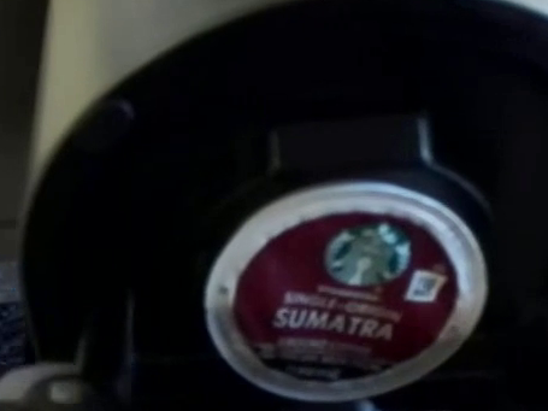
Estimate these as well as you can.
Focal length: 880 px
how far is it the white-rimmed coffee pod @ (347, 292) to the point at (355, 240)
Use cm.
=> 1.2 centimetres
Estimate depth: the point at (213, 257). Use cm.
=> 15.4 centimetres
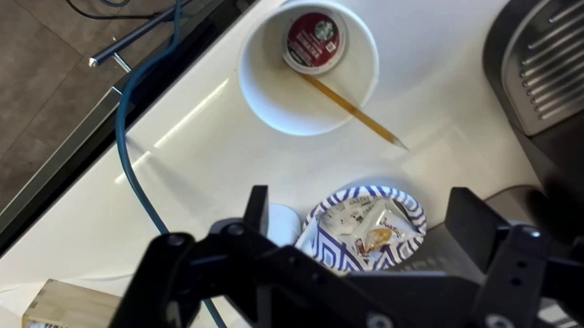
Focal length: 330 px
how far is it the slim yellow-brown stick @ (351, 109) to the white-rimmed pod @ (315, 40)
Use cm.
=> 9.6 centimetres
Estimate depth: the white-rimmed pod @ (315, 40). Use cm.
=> 28.9 centimetres
